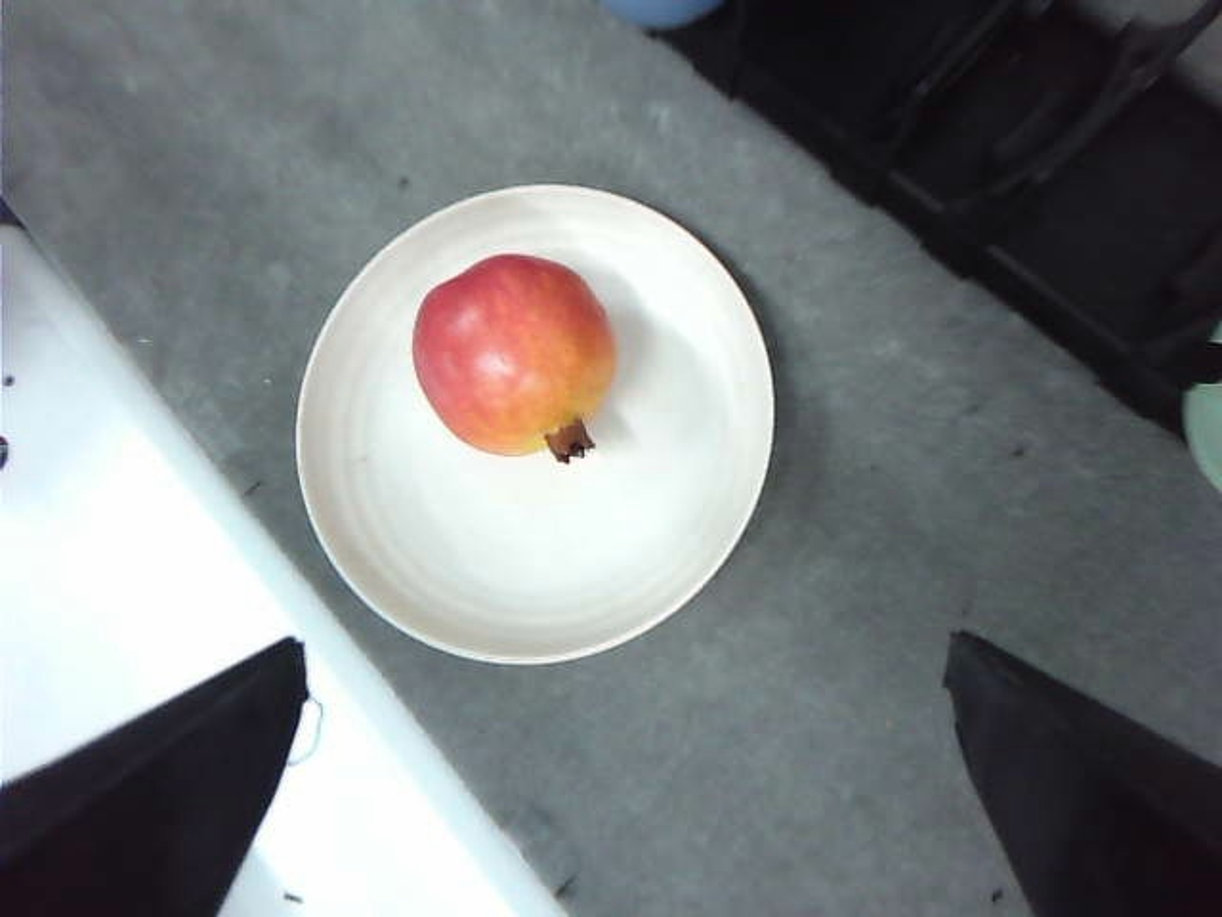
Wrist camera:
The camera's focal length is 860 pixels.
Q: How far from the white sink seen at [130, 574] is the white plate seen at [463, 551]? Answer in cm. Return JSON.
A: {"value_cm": 16.1}
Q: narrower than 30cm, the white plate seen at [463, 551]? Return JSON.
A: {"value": true}
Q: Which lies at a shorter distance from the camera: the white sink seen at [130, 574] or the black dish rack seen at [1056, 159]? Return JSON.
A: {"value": "black dish rack"}
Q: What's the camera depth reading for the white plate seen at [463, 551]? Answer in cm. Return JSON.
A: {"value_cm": 36.8}
